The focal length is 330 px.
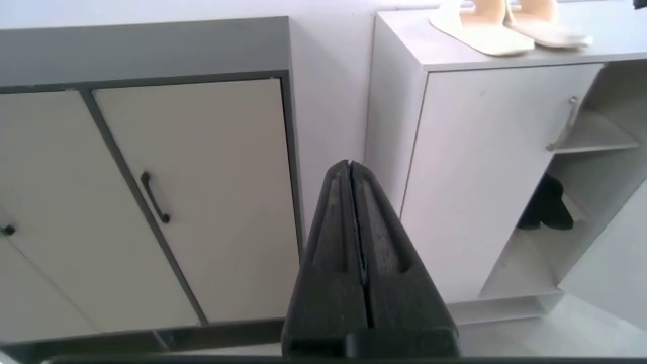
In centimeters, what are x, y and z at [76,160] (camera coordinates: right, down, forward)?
(-37.5, -4.0, 49.9)

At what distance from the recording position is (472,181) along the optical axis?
24.19 inches

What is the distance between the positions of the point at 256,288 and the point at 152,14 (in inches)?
24.08

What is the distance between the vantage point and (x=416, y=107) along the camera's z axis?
520 mm

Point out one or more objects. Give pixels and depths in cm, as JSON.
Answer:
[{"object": "black slippers", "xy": [547, 205], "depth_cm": 80.9}]

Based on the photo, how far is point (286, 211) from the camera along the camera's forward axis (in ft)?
2.002

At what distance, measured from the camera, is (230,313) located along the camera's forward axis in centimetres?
82.0

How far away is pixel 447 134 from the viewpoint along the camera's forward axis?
0.552 meters

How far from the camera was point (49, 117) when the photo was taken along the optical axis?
1.489ft

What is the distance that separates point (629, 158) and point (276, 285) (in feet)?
2.642

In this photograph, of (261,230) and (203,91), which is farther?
(261,230)

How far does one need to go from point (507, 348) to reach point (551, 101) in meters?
0.744

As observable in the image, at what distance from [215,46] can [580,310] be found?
1.235 m

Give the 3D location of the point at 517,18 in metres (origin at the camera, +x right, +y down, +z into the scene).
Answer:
(0.344, -0.298, 0.580)

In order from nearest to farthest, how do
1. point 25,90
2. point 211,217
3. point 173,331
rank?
point 25,90 → point 211,217 → point 173,331

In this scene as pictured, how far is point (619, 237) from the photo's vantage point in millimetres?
732

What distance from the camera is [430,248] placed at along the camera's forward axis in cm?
72.2

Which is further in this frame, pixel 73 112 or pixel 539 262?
pixel 539 262
